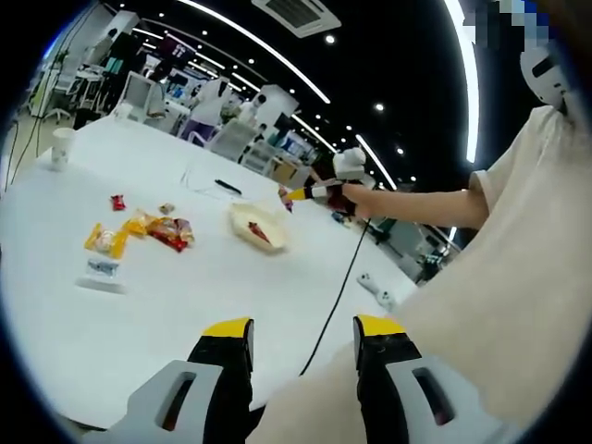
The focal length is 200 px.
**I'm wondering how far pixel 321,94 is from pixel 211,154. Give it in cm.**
I get 369.4 centimetres.

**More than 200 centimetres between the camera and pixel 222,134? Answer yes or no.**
no

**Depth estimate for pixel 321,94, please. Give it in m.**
3.560 metres.

